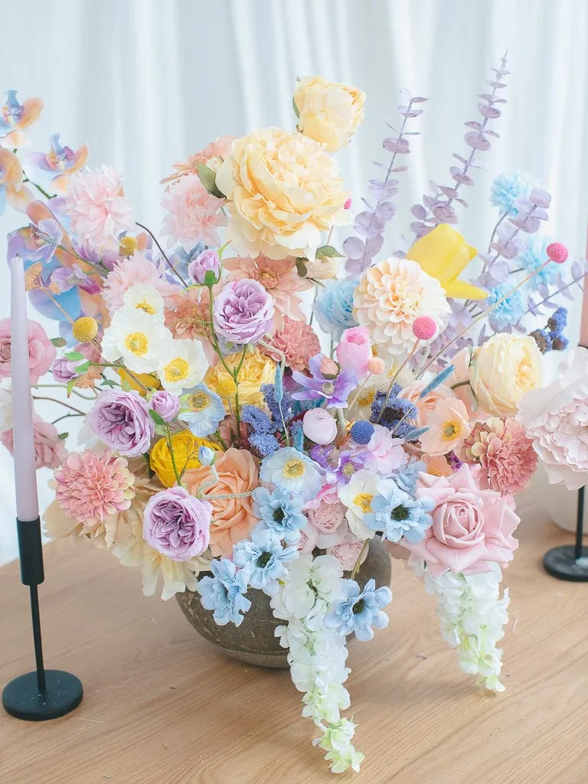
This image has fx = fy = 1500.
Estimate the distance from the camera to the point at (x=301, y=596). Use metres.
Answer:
approximately 1.35 metres
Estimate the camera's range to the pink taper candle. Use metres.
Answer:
approximately 1.36 metres
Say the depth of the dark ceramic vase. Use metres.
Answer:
approximately 1.41 metres
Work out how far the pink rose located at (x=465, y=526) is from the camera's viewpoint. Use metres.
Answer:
approximately 1.31 metres
